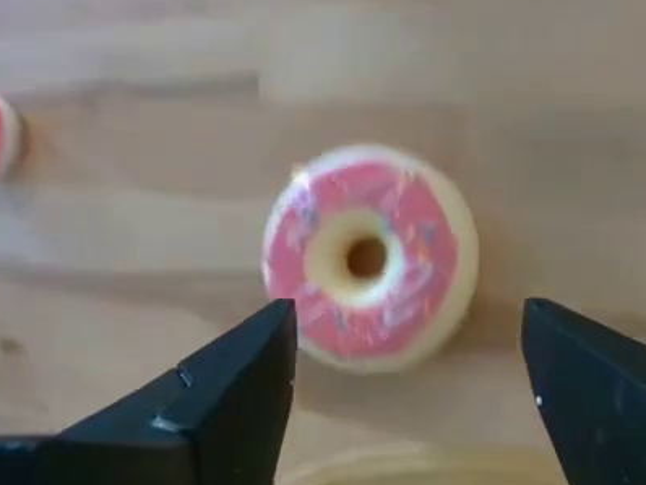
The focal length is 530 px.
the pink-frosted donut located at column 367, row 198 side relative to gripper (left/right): left
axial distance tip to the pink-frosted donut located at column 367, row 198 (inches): 3.9
